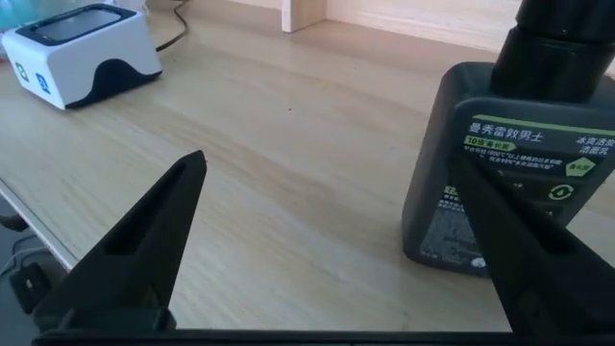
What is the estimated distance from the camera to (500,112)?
4.43 inches

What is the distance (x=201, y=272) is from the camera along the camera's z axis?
18.0 centimetres

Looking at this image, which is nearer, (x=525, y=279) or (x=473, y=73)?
(x=525, y=279)

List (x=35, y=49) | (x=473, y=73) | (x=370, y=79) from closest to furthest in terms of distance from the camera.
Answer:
(x=473, y=73)
(x=35, y=49)
(x=370, y=79)

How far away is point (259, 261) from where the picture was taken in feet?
0.604

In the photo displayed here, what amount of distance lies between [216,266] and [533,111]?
170 millimetres

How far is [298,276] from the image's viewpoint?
0.177 m

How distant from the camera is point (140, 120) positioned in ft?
0.966

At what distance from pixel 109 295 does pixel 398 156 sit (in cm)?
22.9

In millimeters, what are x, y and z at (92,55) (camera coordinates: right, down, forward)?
(-206, -117, 297)

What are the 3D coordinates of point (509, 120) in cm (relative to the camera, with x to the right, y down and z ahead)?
(7.5, -2.0, 11.3)

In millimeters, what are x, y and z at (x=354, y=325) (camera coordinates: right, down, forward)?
(24, 76, 157)

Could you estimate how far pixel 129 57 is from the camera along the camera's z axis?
325mm

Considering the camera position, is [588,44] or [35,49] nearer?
[588,44]

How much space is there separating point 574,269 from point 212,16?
63.9 centimetres

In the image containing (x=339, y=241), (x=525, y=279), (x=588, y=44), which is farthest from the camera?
(x=339, y=241)

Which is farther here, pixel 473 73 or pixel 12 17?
pixel 12 17

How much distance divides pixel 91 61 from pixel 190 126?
0.121m

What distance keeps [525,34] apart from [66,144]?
0.330 metres

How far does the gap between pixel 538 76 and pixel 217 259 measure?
6.95 inches

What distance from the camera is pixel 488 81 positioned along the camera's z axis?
0.120 m

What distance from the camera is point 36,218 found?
0.210 meters

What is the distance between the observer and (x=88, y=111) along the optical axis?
0.311 metres
